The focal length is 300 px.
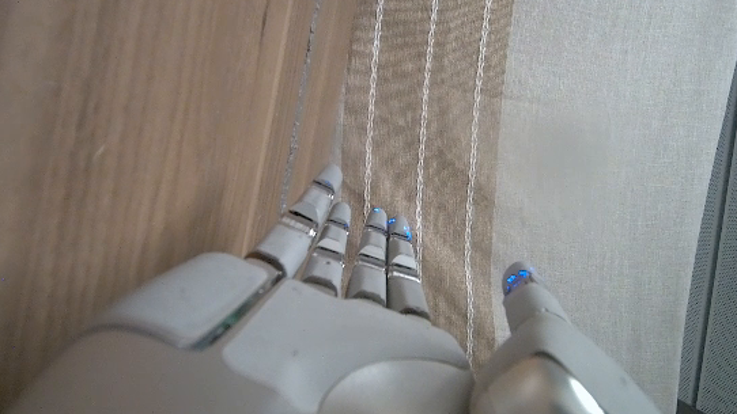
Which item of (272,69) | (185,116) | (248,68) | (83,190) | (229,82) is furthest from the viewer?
(272,69)

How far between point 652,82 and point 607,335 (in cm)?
49.7

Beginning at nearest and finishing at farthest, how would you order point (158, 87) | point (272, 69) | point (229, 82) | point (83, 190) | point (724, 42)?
point (83, 190) < point (158, 87) < point (229, 82) < point (272, 69) < point (724, 42)

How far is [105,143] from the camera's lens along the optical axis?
118 millimetres

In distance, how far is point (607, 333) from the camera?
1.928ft

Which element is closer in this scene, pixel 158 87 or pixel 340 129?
pixel 158 87

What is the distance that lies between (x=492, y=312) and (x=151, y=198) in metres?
0.601

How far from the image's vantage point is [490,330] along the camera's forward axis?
58.6cm

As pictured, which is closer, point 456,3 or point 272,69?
point 272,69

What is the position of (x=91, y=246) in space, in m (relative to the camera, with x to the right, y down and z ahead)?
(-0.098, 0.014, 0.117)

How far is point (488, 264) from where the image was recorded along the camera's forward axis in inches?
23.44

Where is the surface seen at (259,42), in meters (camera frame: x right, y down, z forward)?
(-0.074, -0.104, 0.225)

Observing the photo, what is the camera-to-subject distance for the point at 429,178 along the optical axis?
0.599 metres

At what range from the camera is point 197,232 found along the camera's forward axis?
0.184m

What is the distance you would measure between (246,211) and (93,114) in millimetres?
141

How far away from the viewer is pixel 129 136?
12.8 cm

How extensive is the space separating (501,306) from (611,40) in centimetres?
54.6

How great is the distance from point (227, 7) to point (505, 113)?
549 mm

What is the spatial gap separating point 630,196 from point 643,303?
21.4 centimetres

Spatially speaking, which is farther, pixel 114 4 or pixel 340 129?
pixel 340 129

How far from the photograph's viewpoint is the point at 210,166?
7.39 inches

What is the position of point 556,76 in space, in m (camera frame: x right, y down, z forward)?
(0.381, -0.242, 0.595)

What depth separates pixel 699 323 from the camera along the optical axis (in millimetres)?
1016
